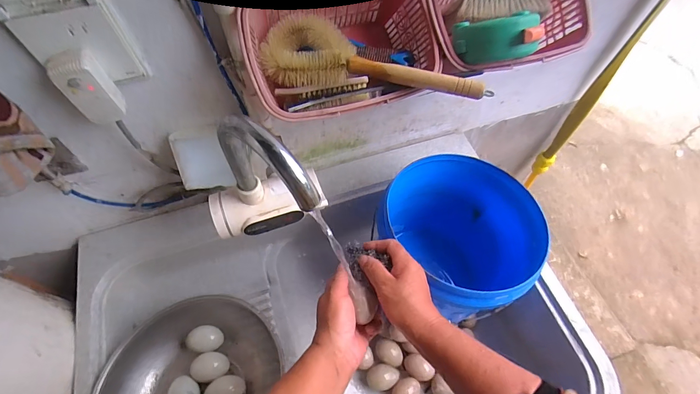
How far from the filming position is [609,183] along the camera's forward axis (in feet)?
5.873

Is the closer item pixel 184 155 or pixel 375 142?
pixel 184 155

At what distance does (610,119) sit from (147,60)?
254.3 centimetres

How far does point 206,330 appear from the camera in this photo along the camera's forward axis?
0.566 m

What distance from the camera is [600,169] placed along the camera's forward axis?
1833 millimetres

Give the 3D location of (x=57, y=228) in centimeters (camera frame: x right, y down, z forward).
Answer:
(-51.9, 5.7, 58.1)

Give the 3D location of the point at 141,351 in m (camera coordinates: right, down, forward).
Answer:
(-0.333, 0.247, 0.525)

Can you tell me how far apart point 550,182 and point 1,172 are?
78.57 inches

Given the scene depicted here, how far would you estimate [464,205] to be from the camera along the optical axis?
676 millimetres

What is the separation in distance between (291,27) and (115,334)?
22.16 inches

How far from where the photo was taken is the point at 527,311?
0.619 m

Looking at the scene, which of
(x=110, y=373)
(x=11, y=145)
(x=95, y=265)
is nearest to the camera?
(x=11, y=145)

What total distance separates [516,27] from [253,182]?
34.0 cm

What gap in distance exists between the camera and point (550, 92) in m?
0.755

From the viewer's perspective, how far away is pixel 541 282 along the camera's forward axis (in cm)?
59.3

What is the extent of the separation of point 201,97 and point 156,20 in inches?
4.38

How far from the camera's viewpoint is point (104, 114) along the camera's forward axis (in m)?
0.401

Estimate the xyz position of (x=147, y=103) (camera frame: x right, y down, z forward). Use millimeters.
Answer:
(-266, -123, 431)

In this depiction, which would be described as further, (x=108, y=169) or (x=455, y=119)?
(x=455, y=119)

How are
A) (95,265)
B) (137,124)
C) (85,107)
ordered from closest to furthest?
(85,107) → (137,124) → (95,265)

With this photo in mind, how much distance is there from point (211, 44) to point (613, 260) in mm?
1871

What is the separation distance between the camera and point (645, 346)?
1348 mm
